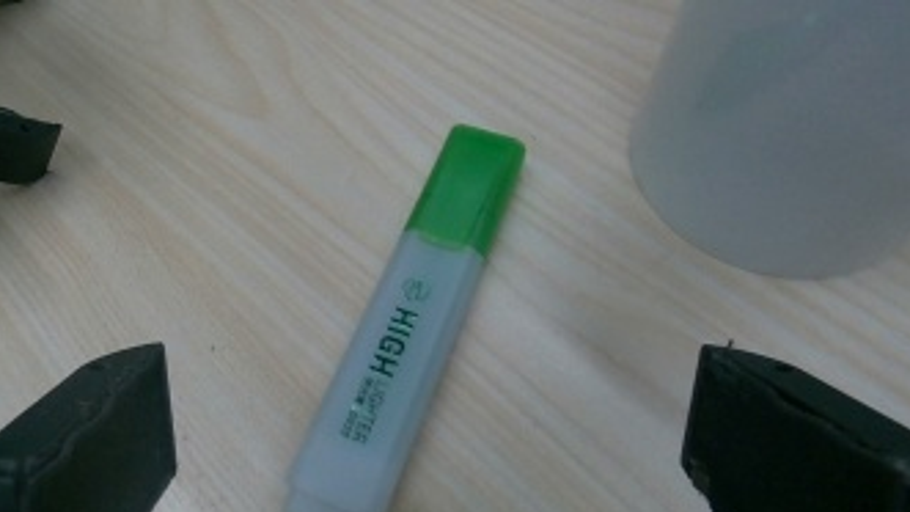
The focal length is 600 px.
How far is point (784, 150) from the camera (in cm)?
12.9
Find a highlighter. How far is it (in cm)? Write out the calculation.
Location: (400, 342)
Edges: (364, 313), (452, 351)
Apparent size = sqrt((452 - 364)**2 + (351 - 313)**2) = 96 px
Actual size ~ 2.5 cm
Distance from the camera = focal length * actual size / apparent size = 600 * 2.5 / 96 = 15.6 cm
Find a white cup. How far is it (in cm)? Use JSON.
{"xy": [798, 125], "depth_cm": 12.3}
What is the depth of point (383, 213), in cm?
18.4
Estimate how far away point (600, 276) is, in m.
0.17
